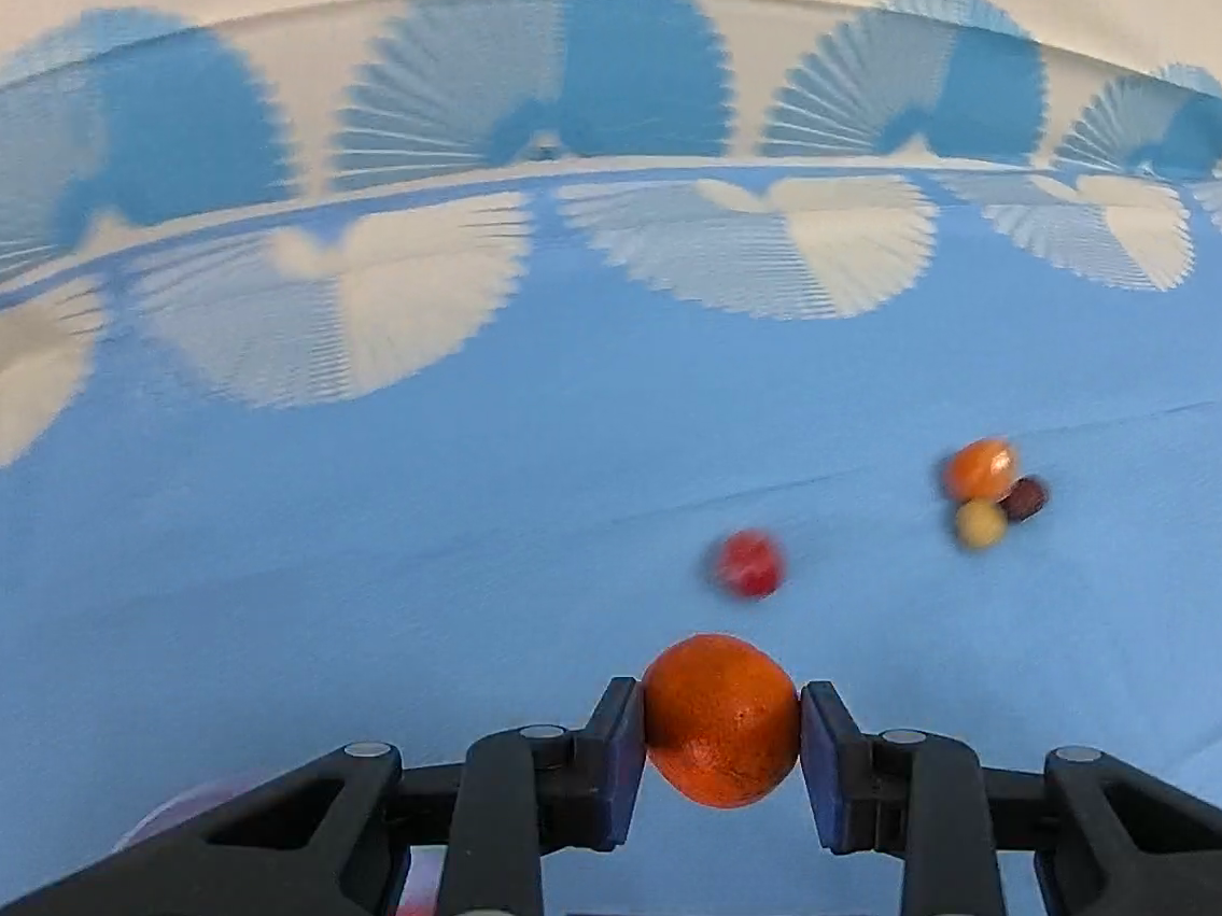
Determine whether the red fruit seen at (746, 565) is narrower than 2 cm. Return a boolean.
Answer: False
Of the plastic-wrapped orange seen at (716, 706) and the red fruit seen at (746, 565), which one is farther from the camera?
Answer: red fruit
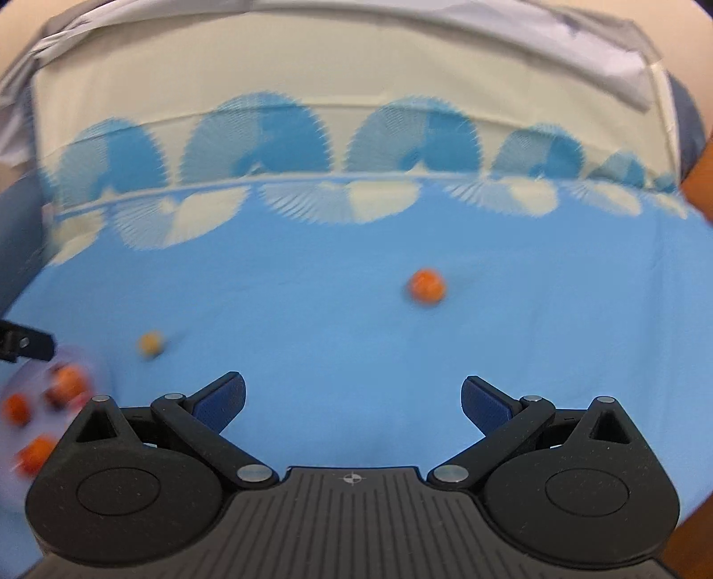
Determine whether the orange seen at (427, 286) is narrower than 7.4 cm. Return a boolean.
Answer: True
